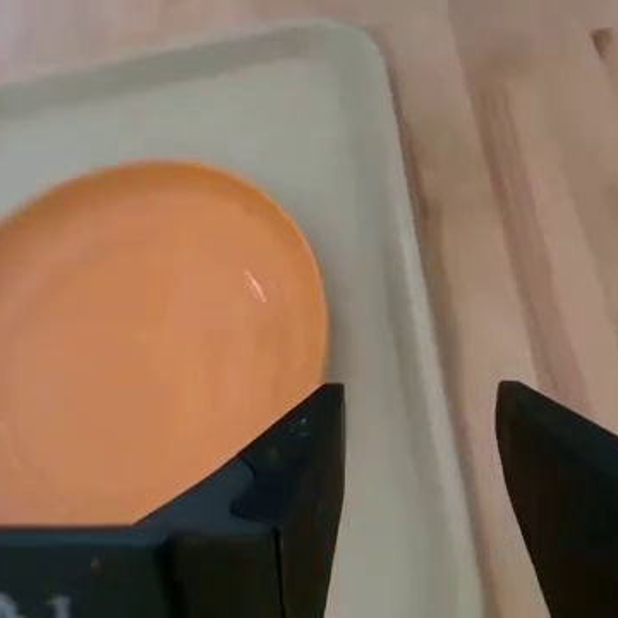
[request] Where, right or left, would the plate near (115, 349) be in a top-bottom flipped copy of the picture?
[reply] Left.
[request] Should the camera swing left or right to bring the plate near (115, 349) toward the centre of the view?
[reply] Left.
